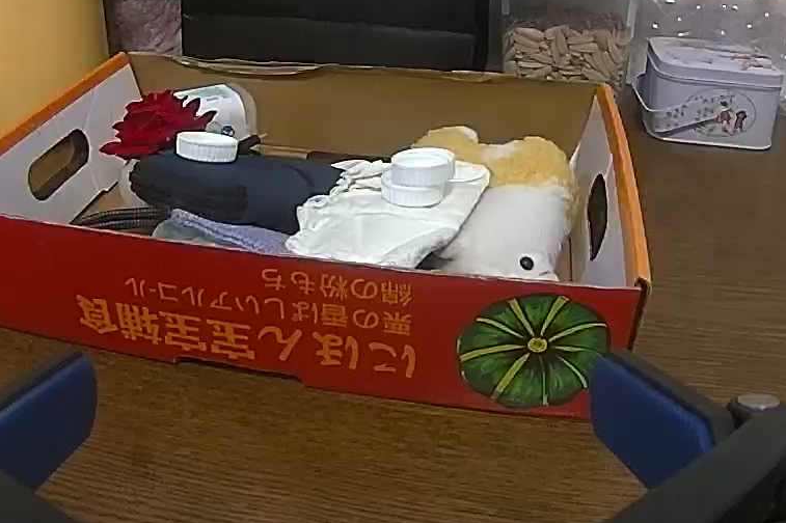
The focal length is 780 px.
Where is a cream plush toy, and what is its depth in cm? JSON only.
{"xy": [517, 224], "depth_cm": 36.4}
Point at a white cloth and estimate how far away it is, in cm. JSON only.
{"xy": [350, 224], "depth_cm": 35.3}
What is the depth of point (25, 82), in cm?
54.2
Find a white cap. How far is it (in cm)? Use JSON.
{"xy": [194, 144], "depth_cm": 36.7}
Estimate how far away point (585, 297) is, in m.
0.274
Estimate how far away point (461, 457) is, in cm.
29.0
